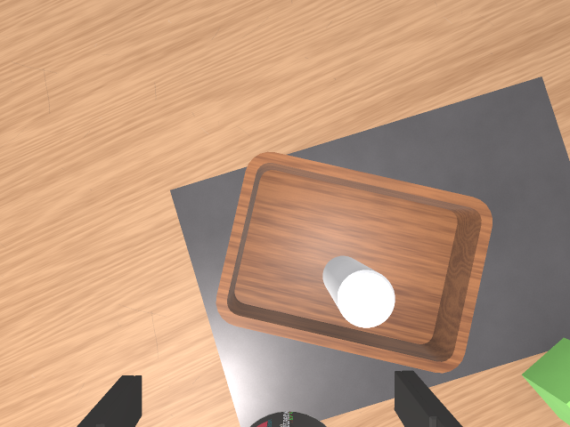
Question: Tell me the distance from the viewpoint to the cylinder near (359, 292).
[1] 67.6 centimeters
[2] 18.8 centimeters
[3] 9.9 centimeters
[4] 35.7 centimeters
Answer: 2

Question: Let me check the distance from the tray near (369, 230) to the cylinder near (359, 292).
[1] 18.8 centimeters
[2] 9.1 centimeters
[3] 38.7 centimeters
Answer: 2

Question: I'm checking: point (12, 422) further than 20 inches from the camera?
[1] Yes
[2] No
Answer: 2

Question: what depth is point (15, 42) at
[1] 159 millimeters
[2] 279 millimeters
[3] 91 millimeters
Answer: 2

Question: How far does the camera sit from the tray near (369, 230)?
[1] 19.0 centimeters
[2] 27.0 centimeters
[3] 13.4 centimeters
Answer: 2

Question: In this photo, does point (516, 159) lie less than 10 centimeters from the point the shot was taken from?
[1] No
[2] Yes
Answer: 1

